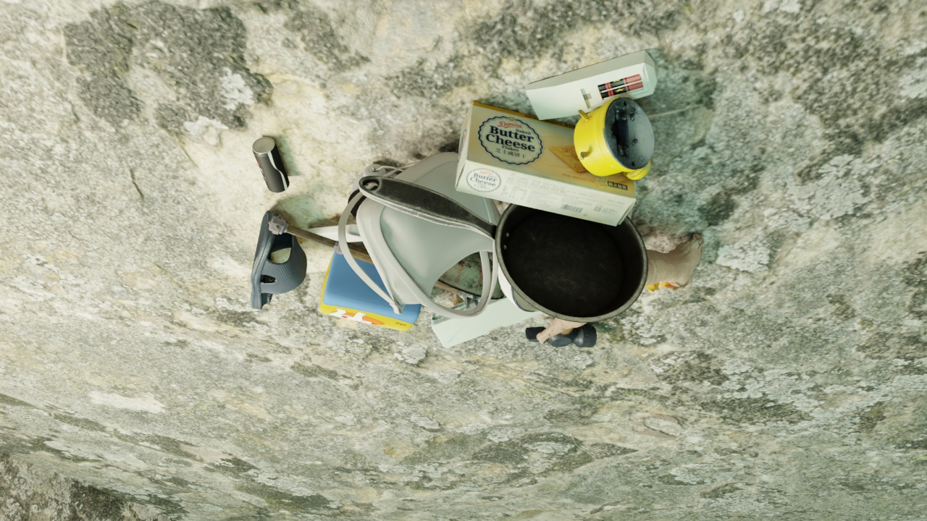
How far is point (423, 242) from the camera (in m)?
0.827
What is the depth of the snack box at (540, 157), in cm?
80.2
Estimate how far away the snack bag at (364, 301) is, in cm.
112.2
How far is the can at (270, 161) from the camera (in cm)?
90.2
